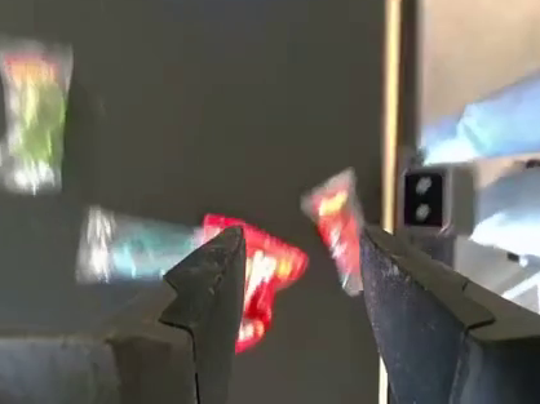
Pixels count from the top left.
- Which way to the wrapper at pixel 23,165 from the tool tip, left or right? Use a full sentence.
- The wrapper at pixel 23,165 lies to the gripper's left.
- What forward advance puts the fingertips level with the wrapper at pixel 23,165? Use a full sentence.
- The axial distance from the jaws to the wrapper at pixel 23,165 is 11.9 cm.
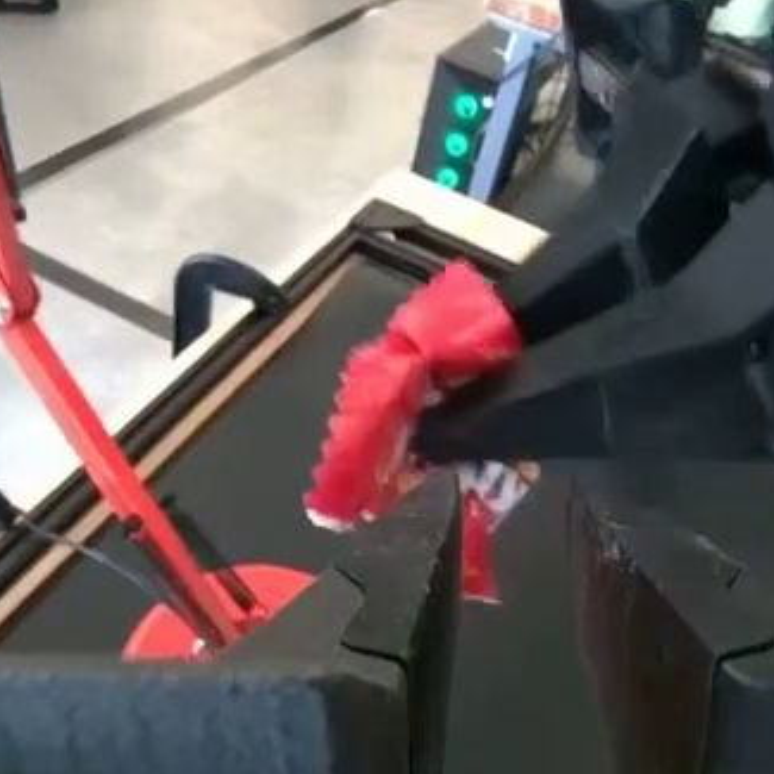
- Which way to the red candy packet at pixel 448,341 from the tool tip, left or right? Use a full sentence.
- The red candy packet at pixel 448,341 lies to the gripper's left.
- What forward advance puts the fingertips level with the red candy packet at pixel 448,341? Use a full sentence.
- The axial distance from the jaws to the red candy packet at pixel 448,341 is 3.8 cm.
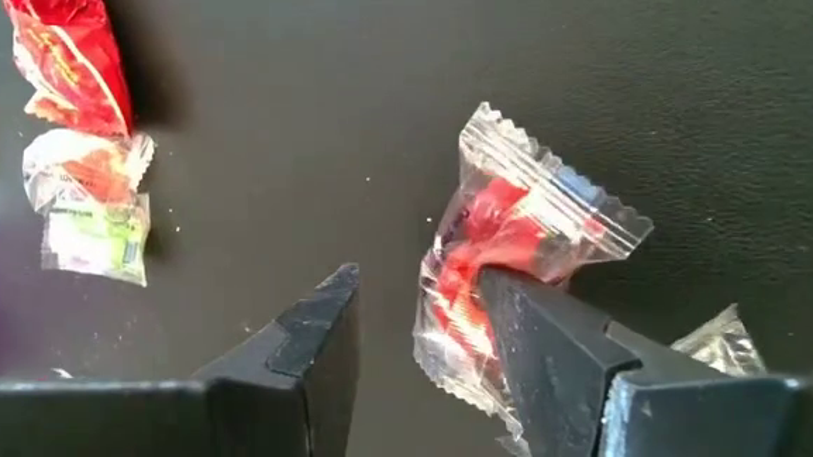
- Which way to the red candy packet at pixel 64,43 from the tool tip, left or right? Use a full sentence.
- The red candy packet at pixel 64,43 lies to the gripper's left.
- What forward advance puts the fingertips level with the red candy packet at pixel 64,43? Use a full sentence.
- The axial distance from the jaws to the red candy packet at pixel 64,43 is 5.6 cm.
